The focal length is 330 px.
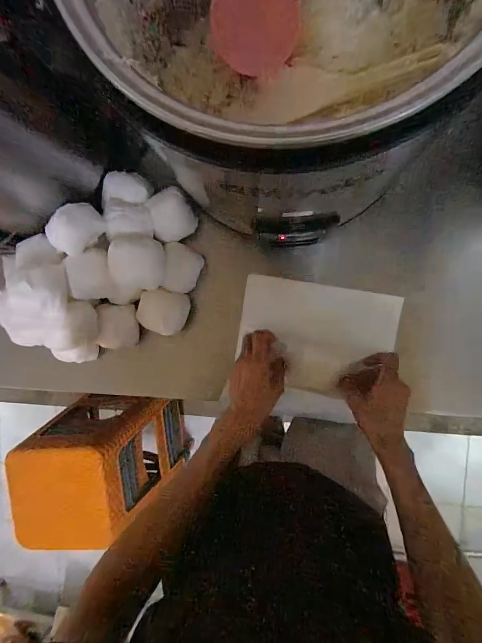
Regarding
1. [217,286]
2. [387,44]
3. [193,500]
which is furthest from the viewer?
[217,286]

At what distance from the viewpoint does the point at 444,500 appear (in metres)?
1.338

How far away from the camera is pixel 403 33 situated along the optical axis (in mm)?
342

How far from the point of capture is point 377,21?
34.9cm

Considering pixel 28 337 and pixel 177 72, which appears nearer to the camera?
pixel 177 72

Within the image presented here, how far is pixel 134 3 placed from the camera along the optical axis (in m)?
0.324

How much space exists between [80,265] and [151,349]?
33.7cm

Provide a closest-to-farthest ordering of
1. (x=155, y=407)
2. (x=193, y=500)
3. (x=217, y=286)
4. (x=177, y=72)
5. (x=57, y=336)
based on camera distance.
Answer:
(x=177, y=72), (x=193, y=500), (x=57, y=336), (x=217, y=286), (x=155, y=407)

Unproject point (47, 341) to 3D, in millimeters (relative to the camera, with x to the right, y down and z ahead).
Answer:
(-304, 32, 512)

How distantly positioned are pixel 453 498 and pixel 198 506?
4.339 ft

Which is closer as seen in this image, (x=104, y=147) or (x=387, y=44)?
(x=387, y=44)

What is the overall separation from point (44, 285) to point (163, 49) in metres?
0.328

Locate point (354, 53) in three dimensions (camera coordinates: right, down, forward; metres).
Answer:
(0.125, -0.296, 0.359)

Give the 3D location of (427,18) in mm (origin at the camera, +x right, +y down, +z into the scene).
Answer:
(190, -308, 331)

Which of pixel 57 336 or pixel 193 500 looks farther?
pixel 57 336

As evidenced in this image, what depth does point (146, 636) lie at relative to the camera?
1.249ft

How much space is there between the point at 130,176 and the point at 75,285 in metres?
0.201

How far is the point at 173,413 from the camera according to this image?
1.238 meters

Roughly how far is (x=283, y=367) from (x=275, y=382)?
2.7 centimetres

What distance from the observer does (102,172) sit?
1.710 ft

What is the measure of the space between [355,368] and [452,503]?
125.7 cm

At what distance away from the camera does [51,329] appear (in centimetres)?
49.6

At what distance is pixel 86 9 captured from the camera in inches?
9.23
